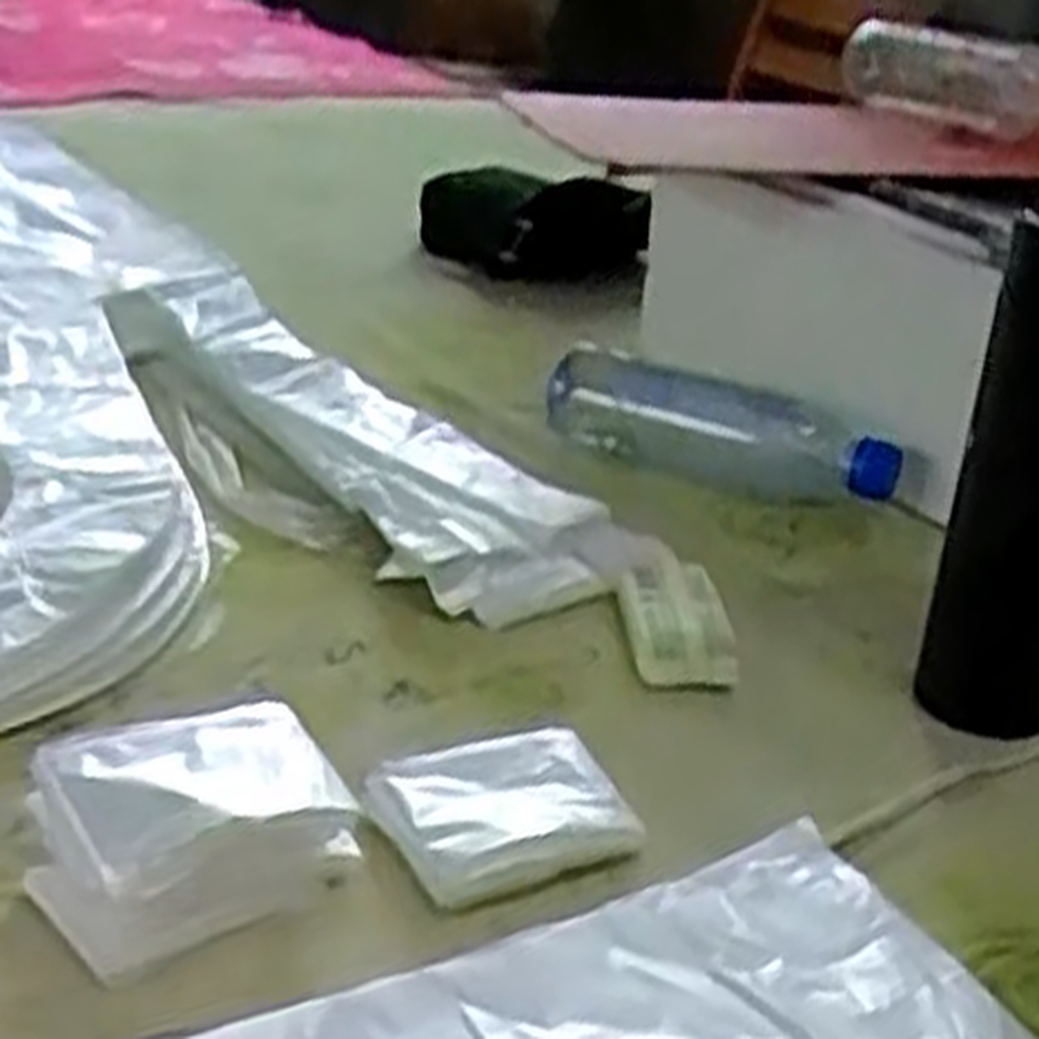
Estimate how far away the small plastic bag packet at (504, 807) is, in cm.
59.8
